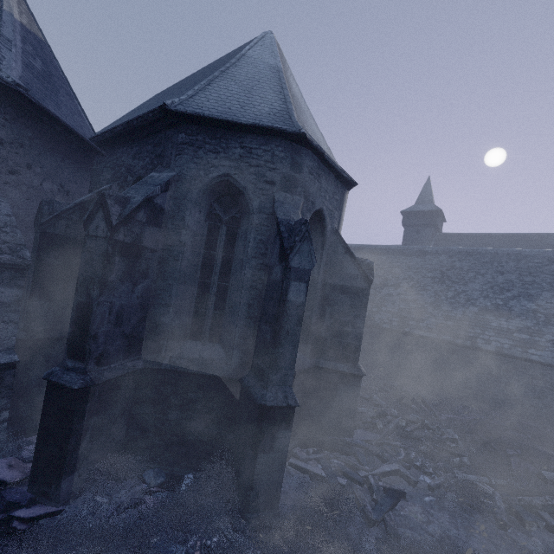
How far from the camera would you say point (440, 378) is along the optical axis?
47.2 ft

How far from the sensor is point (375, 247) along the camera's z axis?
2373 cm

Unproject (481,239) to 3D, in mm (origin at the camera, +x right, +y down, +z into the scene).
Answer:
(21664, -3985, 29312)

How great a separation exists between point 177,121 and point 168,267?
10.0ft

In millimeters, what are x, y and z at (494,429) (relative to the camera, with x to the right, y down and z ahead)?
(7344, 5154, 9344)

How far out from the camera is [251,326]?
5738mm

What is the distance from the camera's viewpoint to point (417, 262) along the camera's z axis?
20.4 meters

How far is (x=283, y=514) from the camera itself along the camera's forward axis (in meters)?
5.11

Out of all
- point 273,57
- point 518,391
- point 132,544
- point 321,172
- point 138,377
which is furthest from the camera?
point 518,391

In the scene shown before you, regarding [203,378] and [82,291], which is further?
[203,378]

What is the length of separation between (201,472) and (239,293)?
3422 millimetres

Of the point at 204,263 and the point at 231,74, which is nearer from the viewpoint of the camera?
the point at 204,263

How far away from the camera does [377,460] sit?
24.9 ft

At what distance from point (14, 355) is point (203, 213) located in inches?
178

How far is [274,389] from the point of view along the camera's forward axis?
4867mm

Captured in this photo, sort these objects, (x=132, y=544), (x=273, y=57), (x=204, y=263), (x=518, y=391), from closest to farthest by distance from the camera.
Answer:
(x=132, y=544) < (x=204, y=263) < (x=273, y=57) < (x=518, y=391)

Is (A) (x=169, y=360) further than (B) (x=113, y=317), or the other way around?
(A) (x=169, y=360)

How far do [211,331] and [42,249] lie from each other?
13.9ft

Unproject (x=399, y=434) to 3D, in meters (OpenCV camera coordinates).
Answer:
(3.96, 5.07, 8.95)

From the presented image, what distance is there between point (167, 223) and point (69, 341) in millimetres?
2718

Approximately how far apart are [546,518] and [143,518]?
8.32 meters

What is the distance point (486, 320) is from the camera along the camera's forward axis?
14500mm

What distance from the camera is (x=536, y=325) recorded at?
13.5 meters
